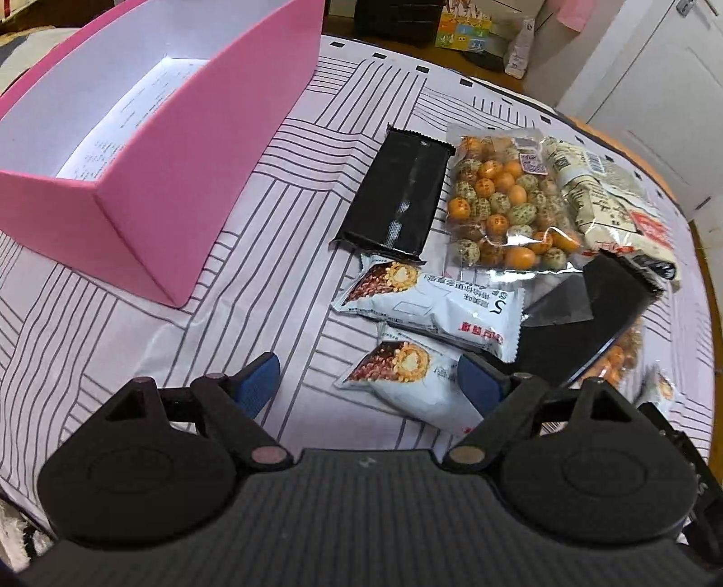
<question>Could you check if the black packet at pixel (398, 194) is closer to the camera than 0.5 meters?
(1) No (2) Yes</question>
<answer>2</answer>
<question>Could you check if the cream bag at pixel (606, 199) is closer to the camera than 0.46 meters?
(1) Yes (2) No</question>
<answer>1</answer>
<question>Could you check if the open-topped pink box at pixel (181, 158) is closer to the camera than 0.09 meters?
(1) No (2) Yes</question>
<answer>1</answer>
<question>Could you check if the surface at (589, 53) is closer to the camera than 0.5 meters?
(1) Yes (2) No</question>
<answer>2</answer>
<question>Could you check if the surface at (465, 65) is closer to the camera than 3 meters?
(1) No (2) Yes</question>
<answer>2</answer>
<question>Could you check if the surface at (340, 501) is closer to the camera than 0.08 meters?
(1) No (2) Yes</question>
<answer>2</answer>
